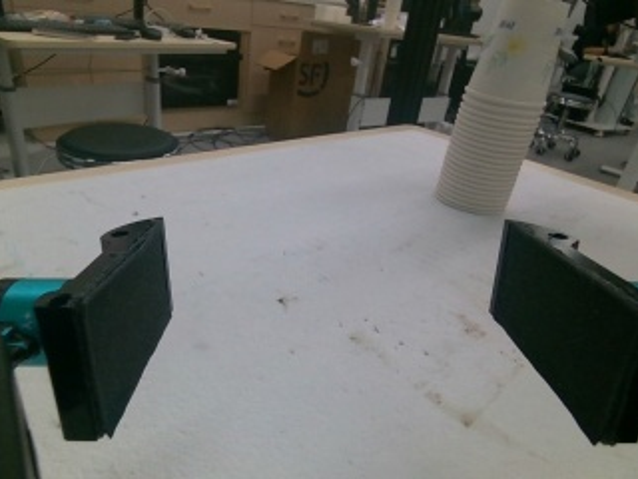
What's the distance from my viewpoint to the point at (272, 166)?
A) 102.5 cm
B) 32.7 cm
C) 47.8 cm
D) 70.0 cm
C
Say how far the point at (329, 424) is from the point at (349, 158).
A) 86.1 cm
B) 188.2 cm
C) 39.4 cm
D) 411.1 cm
C
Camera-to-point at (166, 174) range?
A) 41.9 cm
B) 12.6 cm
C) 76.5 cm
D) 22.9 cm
A
